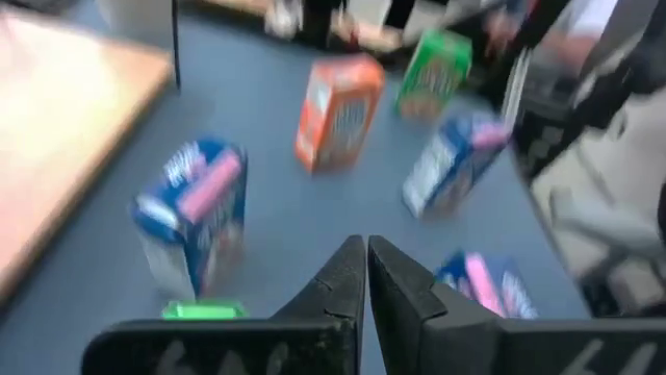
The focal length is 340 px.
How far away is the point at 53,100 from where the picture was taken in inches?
12.47

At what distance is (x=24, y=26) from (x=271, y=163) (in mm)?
306

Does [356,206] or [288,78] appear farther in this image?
[288,78]

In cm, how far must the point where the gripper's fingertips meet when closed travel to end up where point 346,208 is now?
28.0

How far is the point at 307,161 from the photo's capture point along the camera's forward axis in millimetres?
407

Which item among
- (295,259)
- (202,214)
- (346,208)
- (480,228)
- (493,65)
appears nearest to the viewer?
(202,214)

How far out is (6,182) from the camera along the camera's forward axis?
254 millimetres

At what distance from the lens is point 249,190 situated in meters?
0.368

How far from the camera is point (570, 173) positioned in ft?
7.062

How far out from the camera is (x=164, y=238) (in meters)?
0.191

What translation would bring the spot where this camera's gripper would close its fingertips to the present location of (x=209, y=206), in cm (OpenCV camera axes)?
(-8.7, -0.9, 9.6)

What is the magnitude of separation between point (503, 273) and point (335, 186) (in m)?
0.221

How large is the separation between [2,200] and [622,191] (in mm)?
2630

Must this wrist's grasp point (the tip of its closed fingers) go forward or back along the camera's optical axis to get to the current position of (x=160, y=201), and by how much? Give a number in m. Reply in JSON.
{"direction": "forward", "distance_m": 0.080}

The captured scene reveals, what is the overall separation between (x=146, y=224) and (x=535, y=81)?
2.757 ft

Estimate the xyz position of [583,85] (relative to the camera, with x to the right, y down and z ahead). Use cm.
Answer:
(57.2, -24.2, 77.1)

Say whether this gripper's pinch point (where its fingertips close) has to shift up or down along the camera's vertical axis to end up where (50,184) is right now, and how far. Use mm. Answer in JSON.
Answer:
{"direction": "up", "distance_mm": 24}

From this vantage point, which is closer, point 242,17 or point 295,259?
point 295,259

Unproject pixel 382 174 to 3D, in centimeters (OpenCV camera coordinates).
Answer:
(6.1, -2.1, 44.5)

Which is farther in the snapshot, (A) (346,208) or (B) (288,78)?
(B) (288,78)

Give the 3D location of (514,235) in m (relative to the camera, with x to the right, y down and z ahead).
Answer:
(0.235, 0.059, 0.441)

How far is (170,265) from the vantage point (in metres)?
0.220

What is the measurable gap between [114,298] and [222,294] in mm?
81

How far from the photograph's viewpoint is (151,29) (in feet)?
1.549

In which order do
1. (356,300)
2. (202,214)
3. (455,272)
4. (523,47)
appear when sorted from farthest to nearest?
(523,47), (455,272), (202,214), (356,300)

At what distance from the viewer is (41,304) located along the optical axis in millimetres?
247

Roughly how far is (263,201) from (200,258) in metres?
0.142
